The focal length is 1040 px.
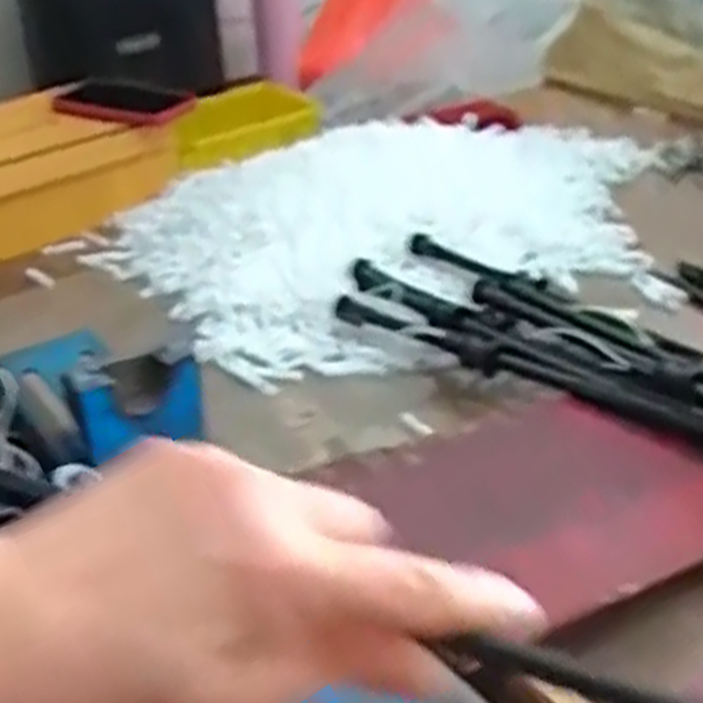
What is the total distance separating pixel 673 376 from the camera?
2.368 ft

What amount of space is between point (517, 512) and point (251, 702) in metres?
0.345

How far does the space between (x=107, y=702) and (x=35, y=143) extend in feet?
2.786

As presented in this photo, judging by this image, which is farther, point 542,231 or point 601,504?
point 542,231

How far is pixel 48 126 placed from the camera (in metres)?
1.025

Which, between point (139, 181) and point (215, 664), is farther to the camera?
point (139, 181)

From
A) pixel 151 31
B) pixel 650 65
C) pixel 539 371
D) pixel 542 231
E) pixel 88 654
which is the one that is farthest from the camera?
pixel 650 65

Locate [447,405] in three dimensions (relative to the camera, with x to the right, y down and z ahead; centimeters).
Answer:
(7.5, 4.2, 81.8)

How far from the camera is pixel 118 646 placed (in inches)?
9.62

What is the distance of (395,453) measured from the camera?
61.6 centimetres

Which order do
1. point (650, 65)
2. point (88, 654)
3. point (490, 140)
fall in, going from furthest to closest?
point (650, 65) > point (490, 140) > point (88, 654)

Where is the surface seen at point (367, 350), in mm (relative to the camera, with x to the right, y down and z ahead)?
(12, -1, 823)

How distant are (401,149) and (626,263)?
0.822 feet

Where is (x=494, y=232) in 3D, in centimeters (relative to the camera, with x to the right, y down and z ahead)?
(12.9, -10.7, 94.5)

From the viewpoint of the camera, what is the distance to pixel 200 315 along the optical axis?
0.900m

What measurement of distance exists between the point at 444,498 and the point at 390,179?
1.617ft

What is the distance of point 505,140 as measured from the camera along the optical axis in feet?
3.683

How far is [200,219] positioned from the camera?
1.022 meters

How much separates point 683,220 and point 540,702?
2.487 ft

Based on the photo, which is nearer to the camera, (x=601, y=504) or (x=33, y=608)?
(x=33, y=608)

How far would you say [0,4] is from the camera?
1235 millimetres

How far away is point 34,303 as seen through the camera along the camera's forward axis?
0.986 meters

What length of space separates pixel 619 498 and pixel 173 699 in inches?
16.14
